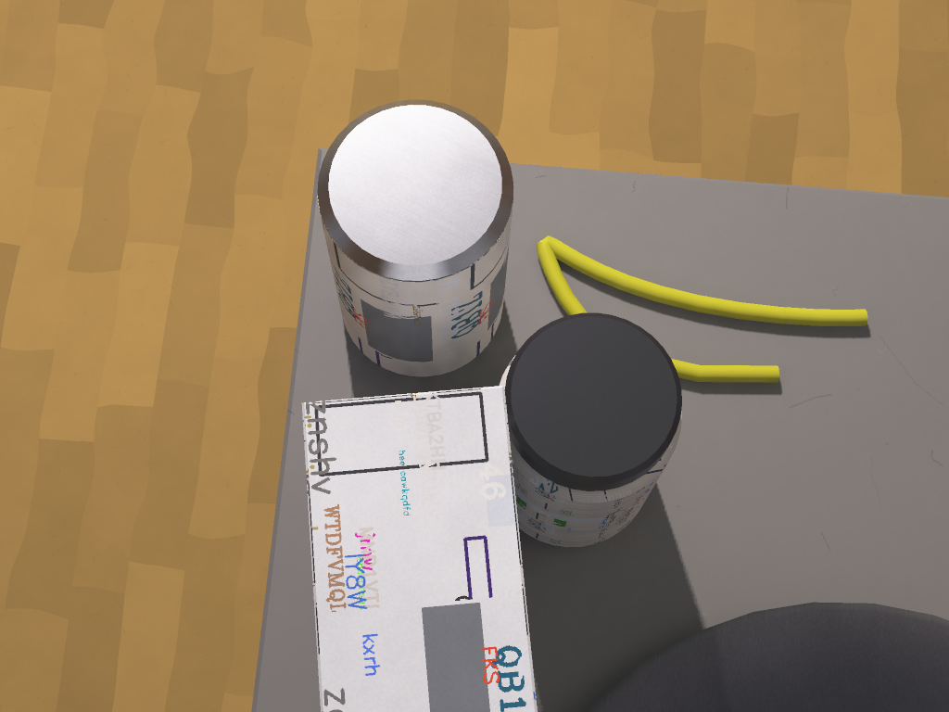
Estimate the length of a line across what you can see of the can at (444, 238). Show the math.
True size ≈ 6.2 cm
Endpoints: (325, 238), (509, 238)
Size in pixels = 509 − 325 = 184 px
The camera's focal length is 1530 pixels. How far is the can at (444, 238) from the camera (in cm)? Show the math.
Distance = focal length × true size / size in pixels = 1530 × 6.2 / 184 = 51.6 cm
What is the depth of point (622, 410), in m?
0.50
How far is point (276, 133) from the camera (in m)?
1.52
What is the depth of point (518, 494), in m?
0.55
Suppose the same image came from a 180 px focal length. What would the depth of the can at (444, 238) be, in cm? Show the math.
Distance = focal length × true size / size in pixels = 180 × 6.2 / 184 = 6.1 cm
